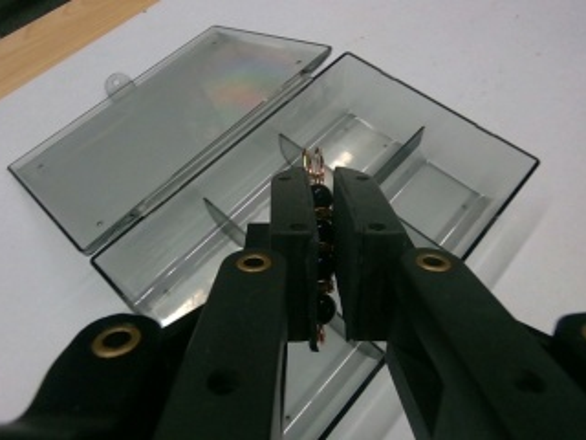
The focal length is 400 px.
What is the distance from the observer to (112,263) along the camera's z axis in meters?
0.190

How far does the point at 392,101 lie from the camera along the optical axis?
23.7 centimetres

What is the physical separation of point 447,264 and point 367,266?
0.053 feet

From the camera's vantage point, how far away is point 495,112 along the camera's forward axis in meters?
0.270

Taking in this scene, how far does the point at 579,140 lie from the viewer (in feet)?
0.841

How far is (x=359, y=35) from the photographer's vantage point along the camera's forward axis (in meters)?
0.313

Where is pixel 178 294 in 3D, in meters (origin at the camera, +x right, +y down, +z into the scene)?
(-0.061, 0.040, 0.212)

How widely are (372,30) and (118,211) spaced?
9.30 inches

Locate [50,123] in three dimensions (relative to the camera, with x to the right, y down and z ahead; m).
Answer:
(-0.172, -0.068, 0.279)

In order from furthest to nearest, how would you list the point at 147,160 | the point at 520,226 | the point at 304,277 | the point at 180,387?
the point at 147,160 > the point at 520,226 > the point at 304,277 > the point at 180,387

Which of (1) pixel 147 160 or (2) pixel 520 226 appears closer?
(2) pixel 520 226

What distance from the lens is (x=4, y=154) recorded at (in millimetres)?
267

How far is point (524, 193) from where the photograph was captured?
0.784ft

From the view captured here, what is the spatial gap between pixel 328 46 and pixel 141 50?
0.160m

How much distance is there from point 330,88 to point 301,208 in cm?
17.4

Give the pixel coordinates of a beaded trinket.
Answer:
(321, 195)

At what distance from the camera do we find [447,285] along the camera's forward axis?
0.226 feet

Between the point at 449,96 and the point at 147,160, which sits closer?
the point at 147,160
